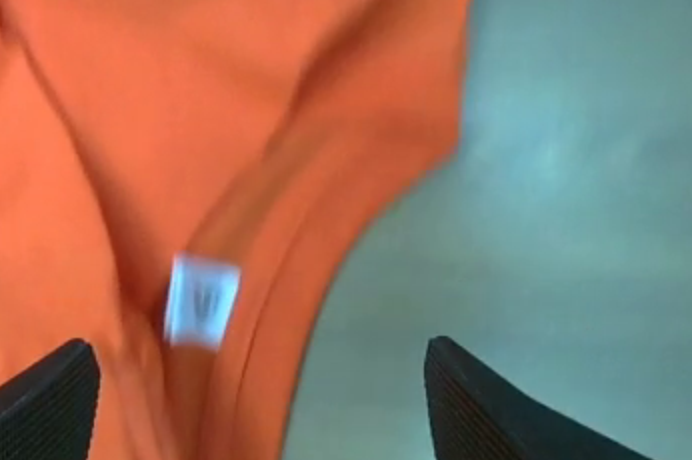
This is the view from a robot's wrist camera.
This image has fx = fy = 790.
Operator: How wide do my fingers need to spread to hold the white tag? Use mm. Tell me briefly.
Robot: Approximately 21 millimeters.
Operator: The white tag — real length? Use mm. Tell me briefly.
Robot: Approximately 30 millimeters.
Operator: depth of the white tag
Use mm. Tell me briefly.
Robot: I'd estimate 268 millimeters.
